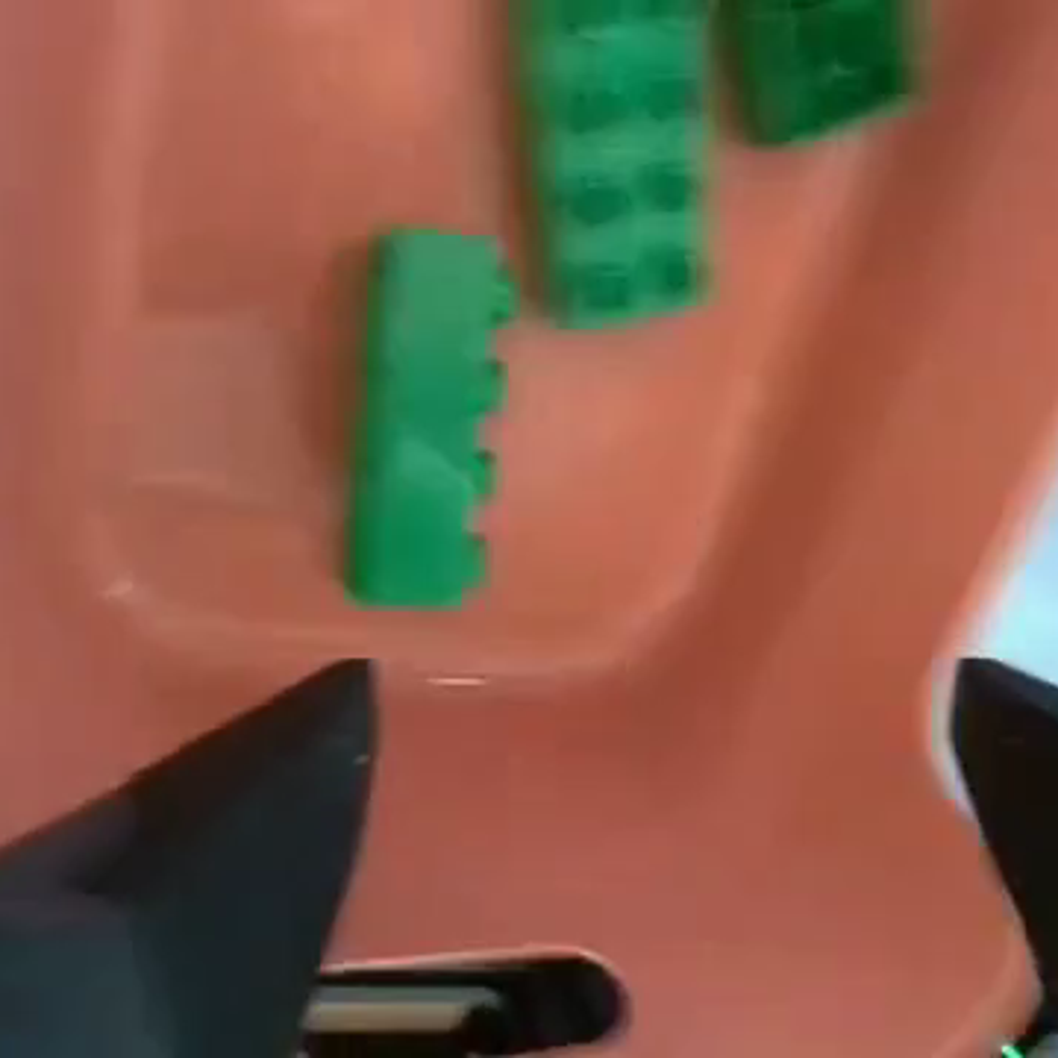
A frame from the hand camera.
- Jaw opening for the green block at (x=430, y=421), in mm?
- 26 millimeters.
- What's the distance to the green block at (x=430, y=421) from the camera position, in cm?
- 19.9 centimeters.
